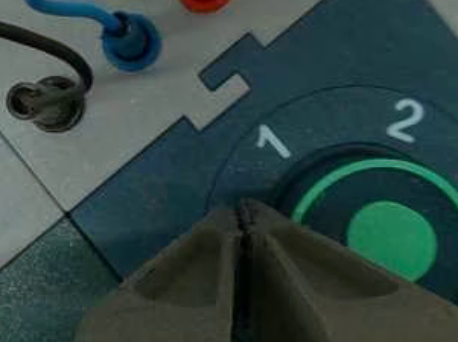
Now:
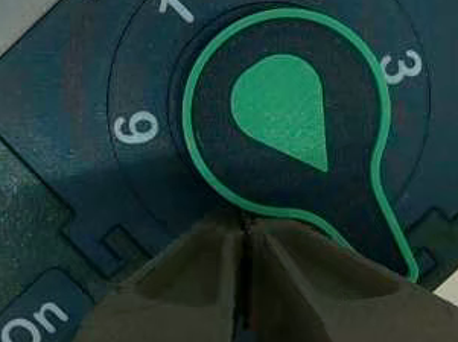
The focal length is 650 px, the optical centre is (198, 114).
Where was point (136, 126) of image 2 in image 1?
hidden
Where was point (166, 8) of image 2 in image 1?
[264, 143]
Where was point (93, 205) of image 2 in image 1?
hidden
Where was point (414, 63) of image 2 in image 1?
out of view
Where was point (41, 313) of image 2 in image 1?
out of view
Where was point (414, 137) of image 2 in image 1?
out of view
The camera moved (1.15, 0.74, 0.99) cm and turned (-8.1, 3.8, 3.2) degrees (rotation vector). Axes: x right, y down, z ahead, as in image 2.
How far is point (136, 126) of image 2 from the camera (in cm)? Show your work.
Match in image 1: hidden, so can't triangulate
Depth: about 13.7 cm
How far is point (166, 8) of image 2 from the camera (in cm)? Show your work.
Match in image 1: (264, 143)
Lens distortion: small
Corrected for the turn = (264, 143) rotated by (8.1, -3.8, -3.2) degrees = (220, 48)
Disparity in x = 220 - 166 = 54 px
Pixels from centre = 220 - 198 = 22 px
Depth = (focal length * move right - pixels from centre * move ahead) / disparity = (650 * 1.15 - 22 * 0.99) / 54 = (747.5 - 21.78) / 54 = 725.72 / 54 = 13.4 cm
